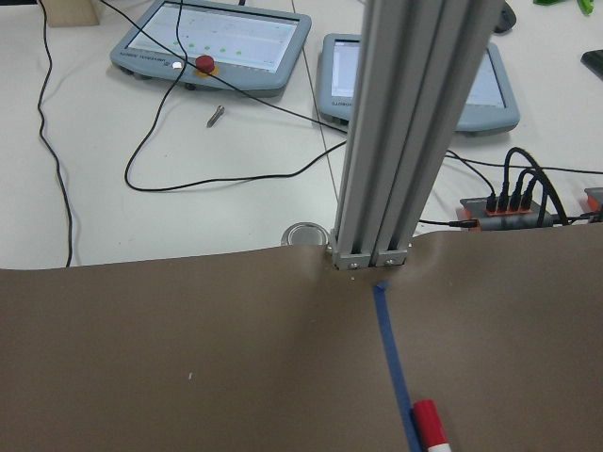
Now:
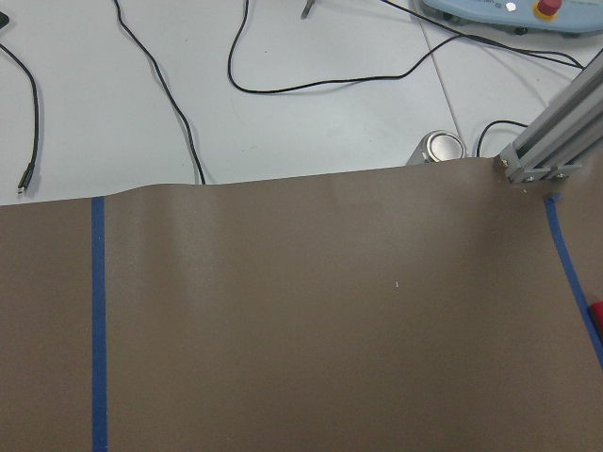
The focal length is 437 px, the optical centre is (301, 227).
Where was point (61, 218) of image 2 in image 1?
out of view
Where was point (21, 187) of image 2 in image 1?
out of view
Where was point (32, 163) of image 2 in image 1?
out of view
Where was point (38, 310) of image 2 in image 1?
out of view
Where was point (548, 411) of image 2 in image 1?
out of view
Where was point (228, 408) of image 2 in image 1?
out of view
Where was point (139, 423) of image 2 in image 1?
out of view
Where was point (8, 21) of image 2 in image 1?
out of view
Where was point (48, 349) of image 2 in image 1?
out of view
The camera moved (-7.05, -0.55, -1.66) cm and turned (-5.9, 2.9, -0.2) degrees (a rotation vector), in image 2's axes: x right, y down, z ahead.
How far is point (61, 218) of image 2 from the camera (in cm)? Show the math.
Match in image 1: out of view, so can't triangulate
Depth ≈ 35.7 cm
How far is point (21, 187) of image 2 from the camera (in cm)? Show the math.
Match in image 1: out of view, so can't triangulate
Depth ≈ 47.0 cm
